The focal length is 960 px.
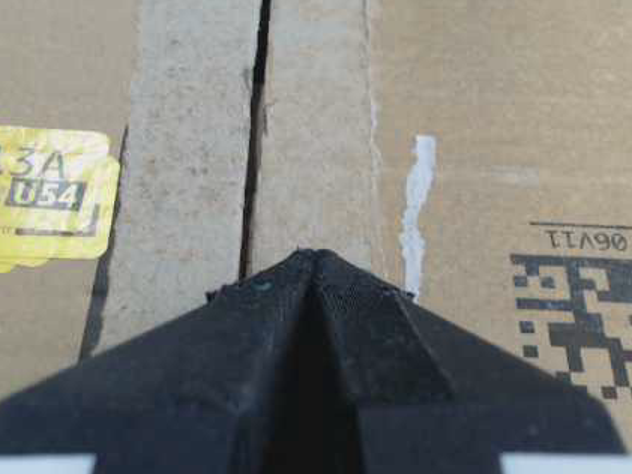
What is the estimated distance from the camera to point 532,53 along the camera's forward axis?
0.597 ft

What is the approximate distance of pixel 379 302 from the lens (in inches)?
4.69

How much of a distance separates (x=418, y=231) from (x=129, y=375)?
8.7cm

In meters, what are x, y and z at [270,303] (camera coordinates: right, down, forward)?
(-0.006, 0.008, 0.118)

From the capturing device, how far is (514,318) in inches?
6.27

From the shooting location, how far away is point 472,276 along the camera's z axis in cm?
16.2

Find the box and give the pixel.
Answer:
(565, 113)

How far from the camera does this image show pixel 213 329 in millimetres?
105

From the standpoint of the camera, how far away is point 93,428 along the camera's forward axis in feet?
0.242

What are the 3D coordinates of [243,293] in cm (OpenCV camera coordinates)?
(-0.9, 0.7, 12.4)

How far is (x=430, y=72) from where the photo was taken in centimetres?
17.9

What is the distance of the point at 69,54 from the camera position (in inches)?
6.92

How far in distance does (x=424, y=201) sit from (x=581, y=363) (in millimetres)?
38
